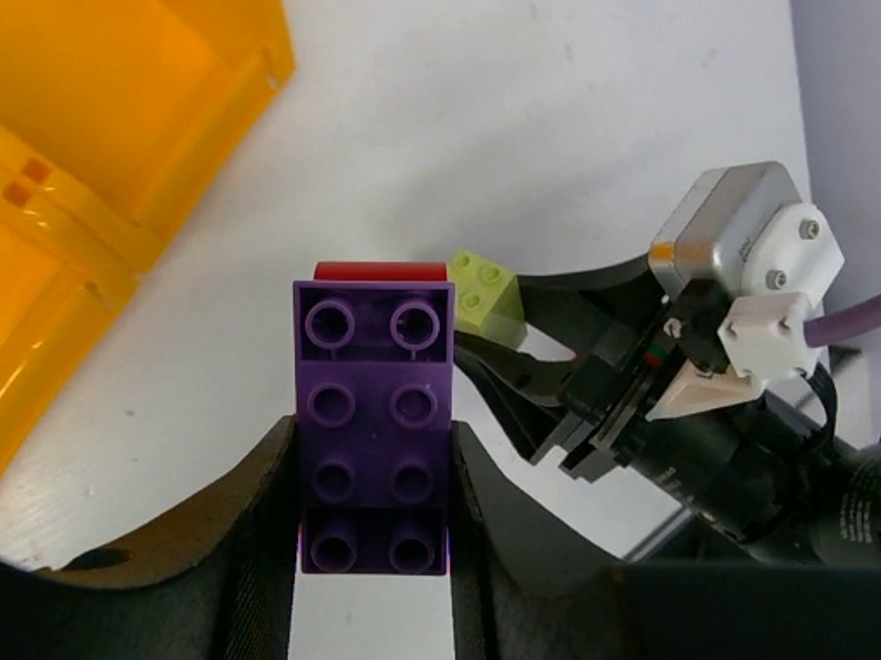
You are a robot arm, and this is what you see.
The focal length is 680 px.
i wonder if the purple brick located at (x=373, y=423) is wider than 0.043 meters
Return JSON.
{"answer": false}
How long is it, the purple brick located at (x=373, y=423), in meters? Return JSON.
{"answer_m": 0.06}
